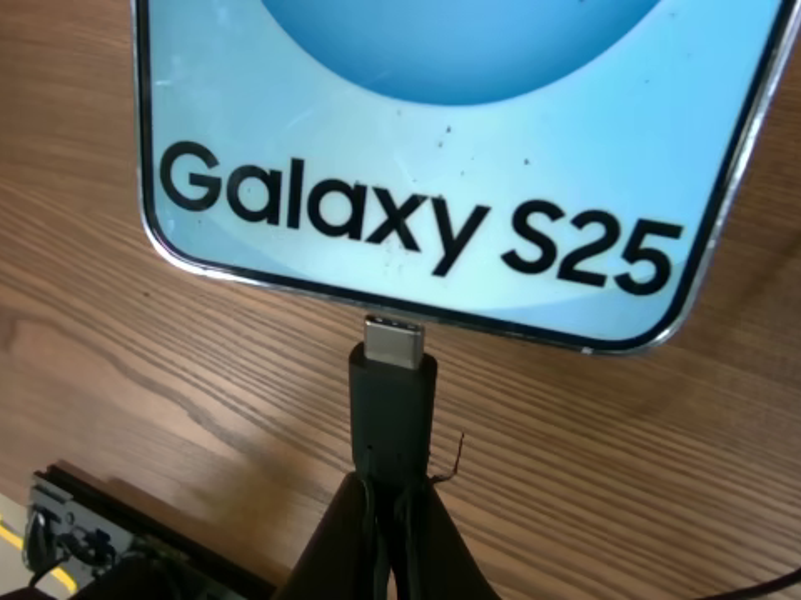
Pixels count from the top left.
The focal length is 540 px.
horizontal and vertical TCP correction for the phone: Right by 0.008 meters and up by 0.060 meters.
